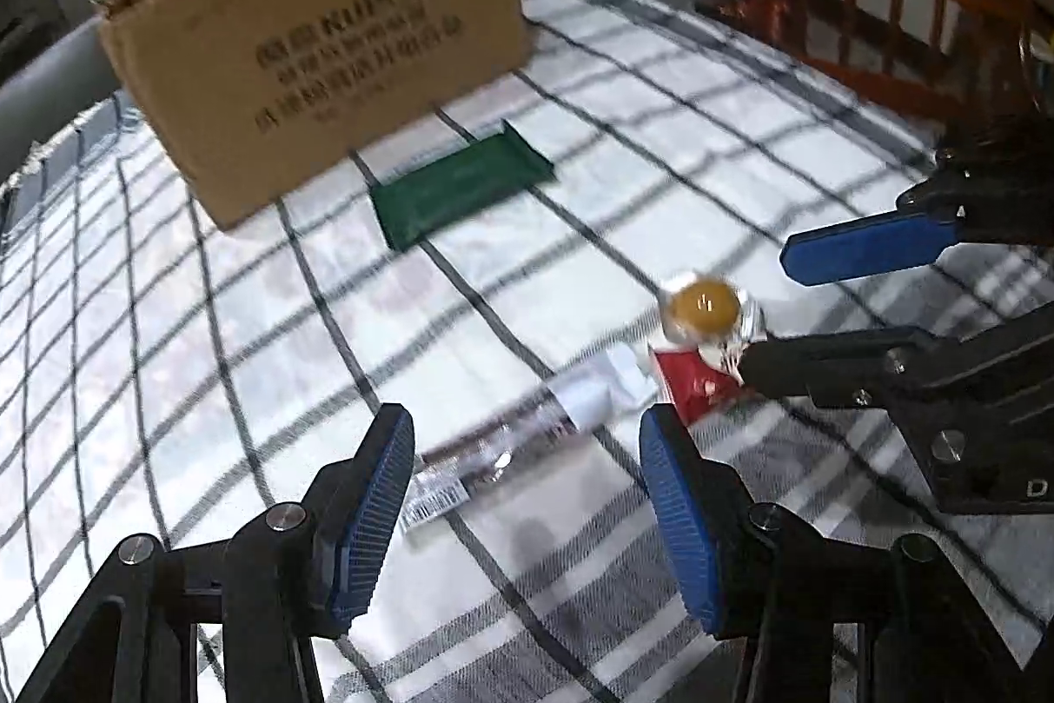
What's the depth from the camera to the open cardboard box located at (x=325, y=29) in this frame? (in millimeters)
around 245 millimeters
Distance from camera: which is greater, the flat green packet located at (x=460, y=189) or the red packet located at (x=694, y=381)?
the flat green packet
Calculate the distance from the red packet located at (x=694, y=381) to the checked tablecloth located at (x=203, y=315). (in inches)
around 9.6 inches
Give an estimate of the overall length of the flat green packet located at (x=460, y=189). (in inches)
around 3.5 inches
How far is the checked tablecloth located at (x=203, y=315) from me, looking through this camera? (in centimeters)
around 25.1 centimeters
